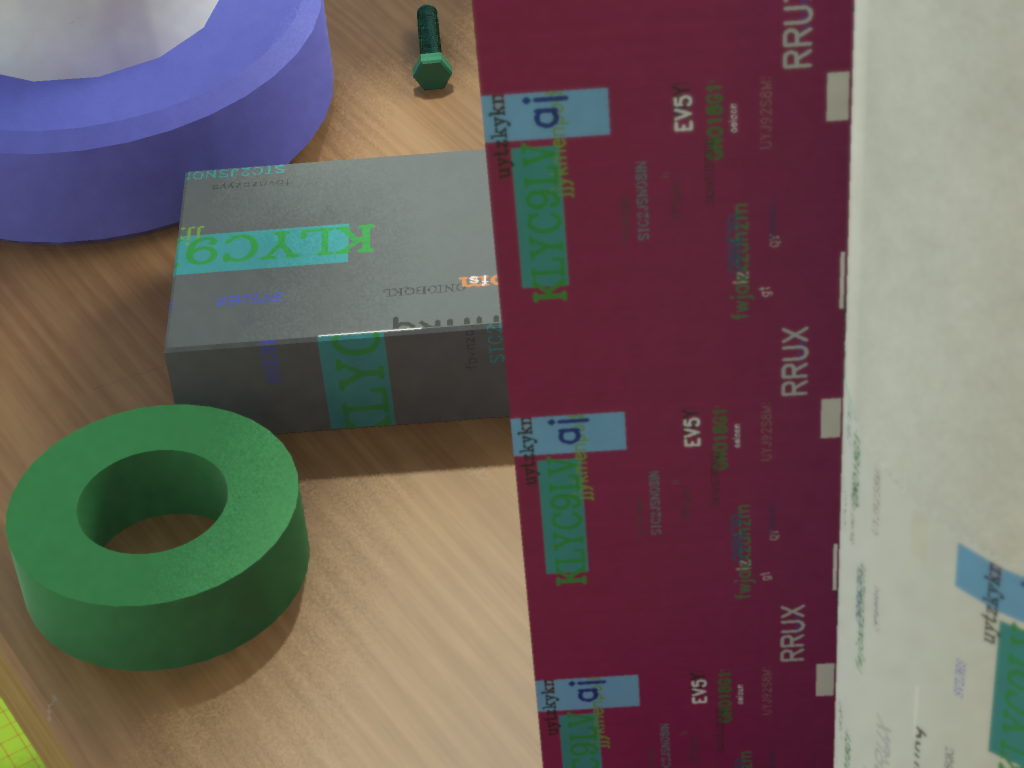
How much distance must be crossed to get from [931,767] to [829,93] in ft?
0.31

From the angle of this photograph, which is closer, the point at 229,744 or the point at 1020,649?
the point at 1020,649

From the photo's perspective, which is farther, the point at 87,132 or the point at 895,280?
the point at 87,132

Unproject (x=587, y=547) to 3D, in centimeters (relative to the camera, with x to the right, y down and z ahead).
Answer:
(1.2, 2.7, 39.6)

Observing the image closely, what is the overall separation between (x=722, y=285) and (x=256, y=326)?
0.637ft

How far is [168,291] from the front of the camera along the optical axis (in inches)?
23.29

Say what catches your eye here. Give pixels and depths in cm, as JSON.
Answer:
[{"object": "bolt", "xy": [431, 55], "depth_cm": 64.8}]

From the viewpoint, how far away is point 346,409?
1.781 feet

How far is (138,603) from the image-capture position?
1.583ft

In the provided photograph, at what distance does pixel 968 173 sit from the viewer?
25.7 centimetres

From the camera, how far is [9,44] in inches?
23.59

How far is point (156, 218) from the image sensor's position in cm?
60.4

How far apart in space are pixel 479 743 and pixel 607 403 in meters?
0.12

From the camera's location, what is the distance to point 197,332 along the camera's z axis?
53.4cm

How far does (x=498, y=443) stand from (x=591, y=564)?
143 millimetres

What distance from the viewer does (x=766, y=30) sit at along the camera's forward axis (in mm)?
332

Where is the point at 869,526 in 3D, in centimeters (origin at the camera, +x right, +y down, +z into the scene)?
(4.6, 1.8, 30.9)

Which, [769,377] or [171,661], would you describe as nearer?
[769,377]
